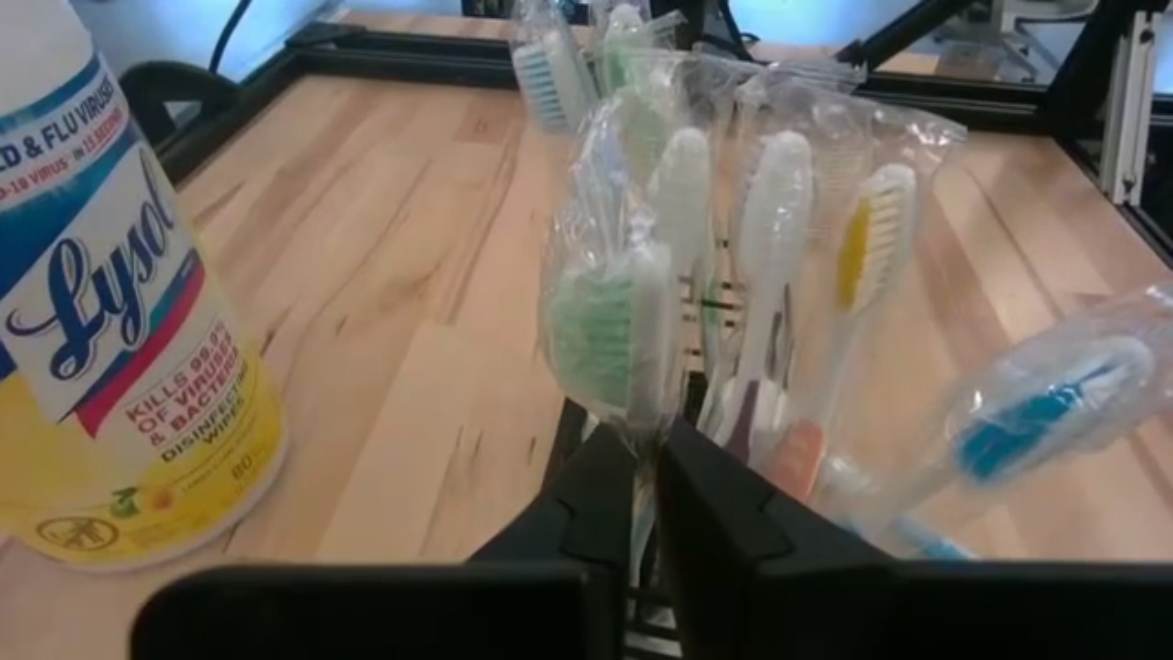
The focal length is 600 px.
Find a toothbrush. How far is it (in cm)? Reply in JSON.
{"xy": [1076, 406], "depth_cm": 8.2}
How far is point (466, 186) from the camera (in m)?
0.46
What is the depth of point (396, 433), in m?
0.30
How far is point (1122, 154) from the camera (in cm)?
46.9
